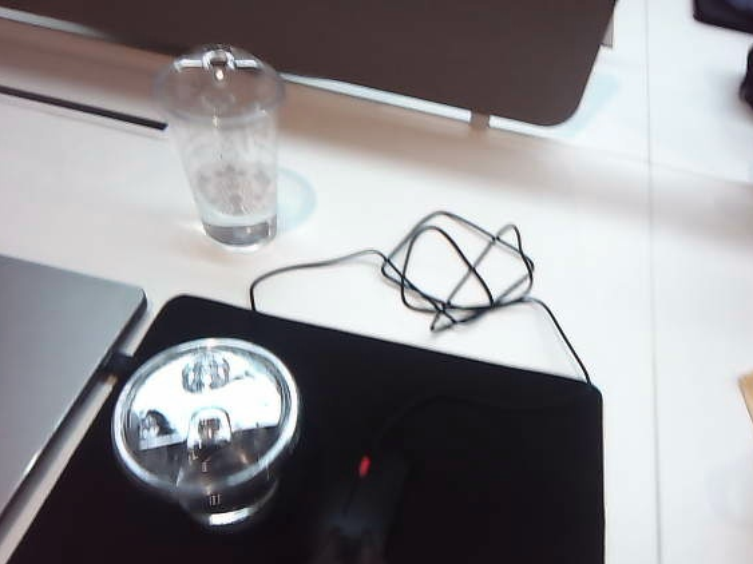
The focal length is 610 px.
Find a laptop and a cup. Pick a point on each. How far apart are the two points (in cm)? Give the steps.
Laptop: at (51, 324), depth ~ 45.4 cm
Cup: at (218, 94), depth ~ 45.1 cm
Gap across the image ~ 21.1 cm
Depth gap = 45.4 - 45.1 = 0.3 cm
Total distance = sqrt(gap across the image**2 + depth gap**2) = sqrt(21.1**2 + 0.3**2) = 21.1 cm
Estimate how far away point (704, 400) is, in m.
0.497
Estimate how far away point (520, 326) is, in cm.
52.5
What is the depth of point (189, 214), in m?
0.571
